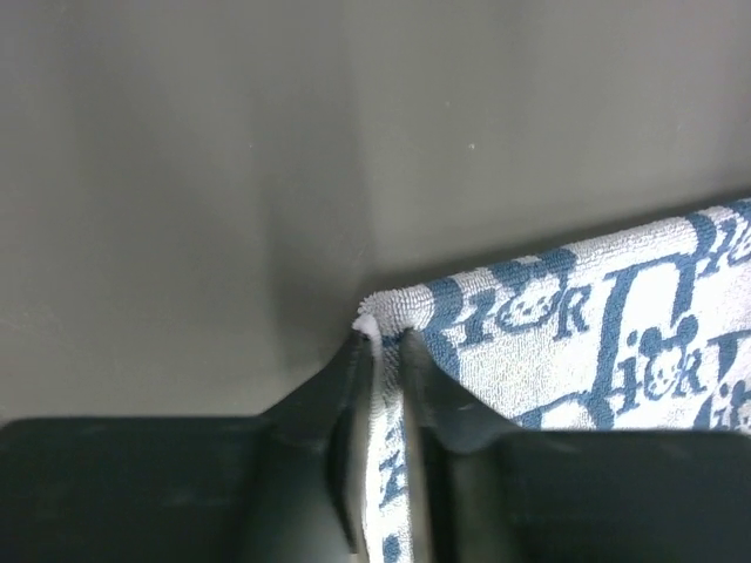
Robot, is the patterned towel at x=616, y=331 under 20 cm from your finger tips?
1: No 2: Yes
2
